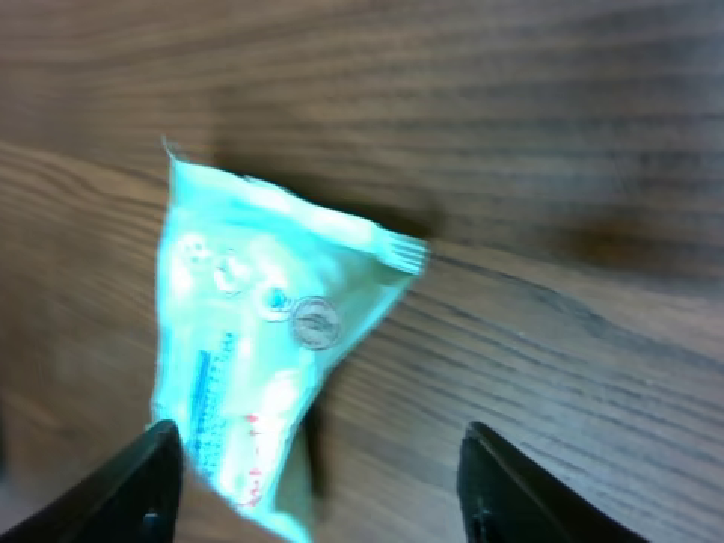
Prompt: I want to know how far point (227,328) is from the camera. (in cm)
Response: Point (227,328) sits about 14.3 cm away.

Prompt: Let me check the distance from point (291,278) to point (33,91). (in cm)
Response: approx 17.3 cm

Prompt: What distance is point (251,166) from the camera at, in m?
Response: Close to 0.164 m.

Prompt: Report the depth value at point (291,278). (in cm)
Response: Looks like 13.3 cm.

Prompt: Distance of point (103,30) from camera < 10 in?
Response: Yes

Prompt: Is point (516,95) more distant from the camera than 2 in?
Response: Yes

